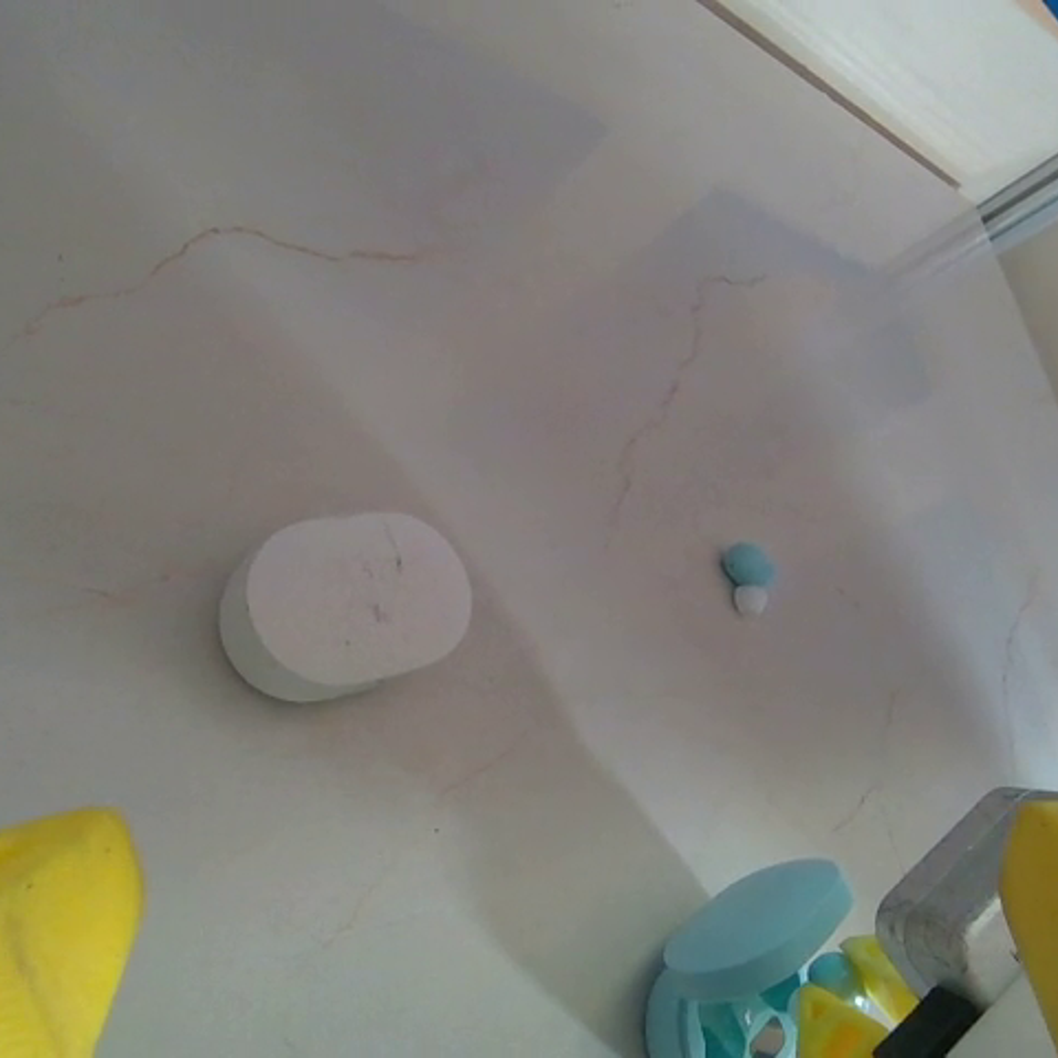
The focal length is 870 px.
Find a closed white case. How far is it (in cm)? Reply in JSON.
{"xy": [344, 600], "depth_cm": 19.4}
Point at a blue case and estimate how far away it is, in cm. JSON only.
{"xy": [754, 953], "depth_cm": 20.7}
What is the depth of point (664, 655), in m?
0.30
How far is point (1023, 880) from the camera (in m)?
0.09
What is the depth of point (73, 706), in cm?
17.6
